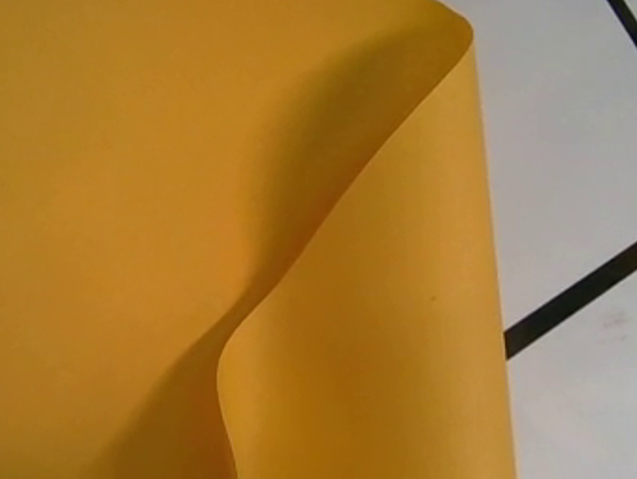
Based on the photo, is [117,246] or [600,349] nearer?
[117,246]

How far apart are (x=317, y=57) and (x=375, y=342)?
1.81 inches

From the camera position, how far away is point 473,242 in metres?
0.117

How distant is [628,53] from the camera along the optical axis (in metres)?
0.147

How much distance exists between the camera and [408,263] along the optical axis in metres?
0.111

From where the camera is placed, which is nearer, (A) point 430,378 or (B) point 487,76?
(A) point 430,378

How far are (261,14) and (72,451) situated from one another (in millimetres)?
72

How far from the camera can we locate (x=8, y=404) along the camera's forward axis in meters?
0.089

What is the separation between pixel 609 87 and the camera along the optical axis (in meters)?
0.143

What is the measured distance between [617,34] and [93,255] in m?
0.106

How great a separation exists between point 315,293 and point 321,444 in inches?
0.84

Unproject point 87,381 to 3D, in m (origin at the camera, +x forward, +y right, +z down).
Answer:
(0.094, -0.030, 0.019)

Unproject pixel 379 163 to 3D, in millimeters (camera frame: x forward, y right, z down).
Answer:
(116, 9, -11)

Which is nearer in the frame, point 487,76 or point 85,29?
point 85,29

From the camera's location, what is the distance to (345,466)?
3.98 inches

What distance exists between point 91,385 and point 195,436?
0.015 m

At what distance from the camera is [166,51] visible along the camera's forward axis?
0.111 meters

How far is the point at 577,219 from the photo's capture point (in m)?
0.132

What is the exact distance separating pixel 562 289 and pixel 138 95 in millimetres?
74

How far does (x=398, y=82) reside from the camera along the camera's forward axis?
0.125m

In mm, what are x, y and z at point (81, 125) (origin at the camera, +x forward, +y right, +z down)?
(103, -33, -16)
